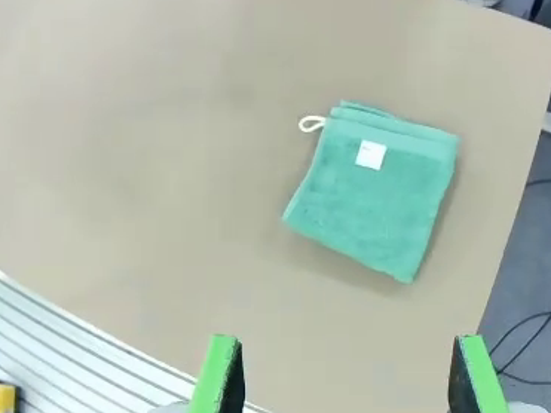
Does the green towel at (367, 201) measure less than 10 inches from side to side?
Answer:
Yes
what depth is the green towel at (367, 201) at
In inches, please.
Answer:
25.0 inches
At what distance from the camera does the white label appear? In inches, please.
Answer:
25.6 inches
